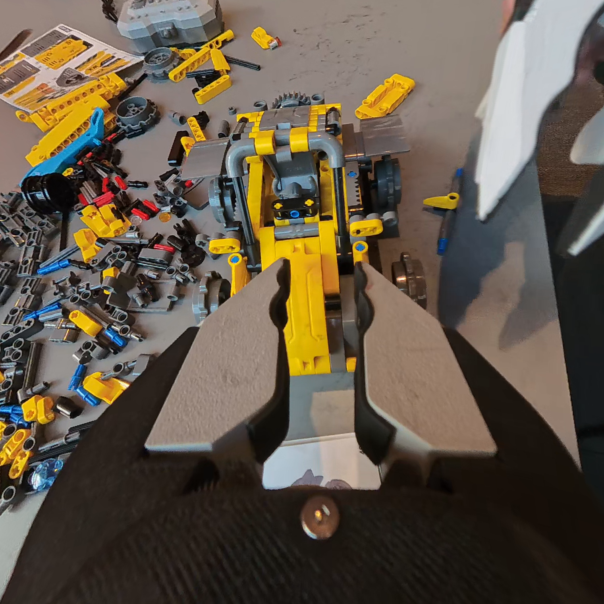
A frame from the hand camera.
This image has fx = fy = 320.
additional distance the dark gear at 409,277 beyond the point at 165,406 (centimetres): 9.0
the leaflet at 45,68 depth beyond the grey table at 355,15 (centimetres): 5.1
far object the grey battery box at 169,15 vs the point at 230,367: grey battery box at 169,15
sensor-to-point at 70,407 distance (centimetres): 20.4
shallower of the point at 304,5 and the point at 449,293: point at 449,293
